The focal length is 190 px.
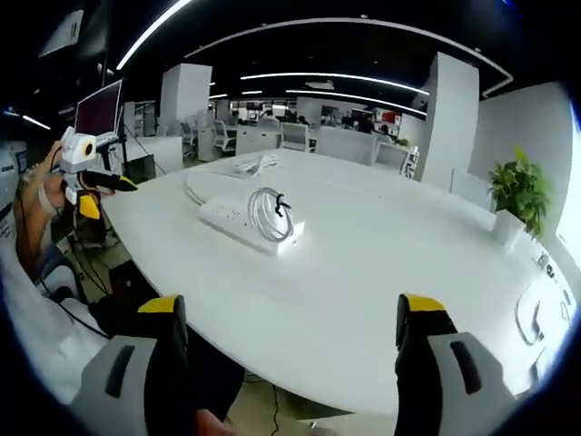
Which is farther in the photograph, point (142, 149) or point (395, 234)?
point (142, 149)

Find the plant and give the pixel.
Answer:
(517, 192)

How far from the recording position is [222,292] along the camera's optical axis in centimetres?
22.3

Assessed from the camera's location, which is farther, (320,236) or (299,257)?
(320,236)

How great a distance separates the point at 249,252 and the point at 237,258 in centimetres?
2.4

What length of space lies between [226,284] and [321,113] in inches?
201.16

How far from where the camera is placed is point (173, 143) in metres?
1.721

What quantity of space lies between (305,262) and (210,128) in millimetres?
3502

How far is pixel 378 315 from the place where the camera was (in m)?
0.208

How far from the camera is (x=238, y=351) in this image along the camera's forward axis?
15.6 cm

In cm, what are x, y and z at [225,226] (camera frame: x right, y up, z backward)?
(-12.0, -1.1, -33.7)

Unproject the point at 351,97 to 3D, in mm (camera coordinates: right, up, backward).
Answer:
(1572, 3202, -4116)

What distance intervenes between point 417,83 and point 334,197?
4.235 metres

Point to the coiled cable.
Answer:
[271,213]

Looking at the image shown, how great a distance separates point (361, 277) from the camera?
0.270 m

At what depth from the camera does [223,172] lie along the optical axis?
66.1cm

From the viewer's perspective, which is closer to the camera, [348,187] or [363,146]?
[348,187]

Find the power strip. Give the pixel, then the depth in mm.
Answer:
(231, 215), 345 mm

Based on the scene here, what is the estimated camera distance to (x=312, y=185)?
0.609m

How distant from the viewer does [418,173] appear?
2.069m
